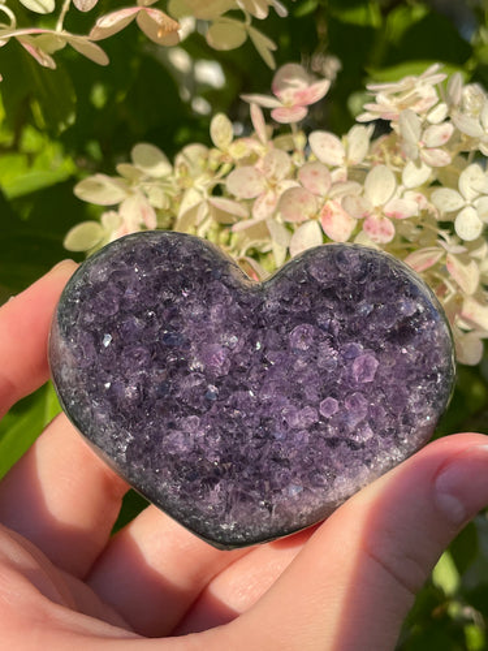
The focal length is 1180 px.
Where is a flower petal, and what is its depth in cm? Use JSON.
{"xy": [102, 190], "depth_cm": 27.8}
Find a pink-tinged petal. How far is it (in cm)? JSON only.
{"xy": [113, 22], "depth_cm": 24.3}
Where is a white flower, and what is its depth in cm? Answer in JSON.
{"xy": [404, 95], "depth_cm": 27.2}
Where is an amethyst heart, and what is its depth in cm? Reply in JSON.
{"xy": [249, 376], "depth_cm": 25.0}
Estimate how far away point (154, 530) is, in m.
0.302
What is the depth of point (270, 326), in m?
0.253
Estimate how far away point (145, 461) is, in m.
0.252
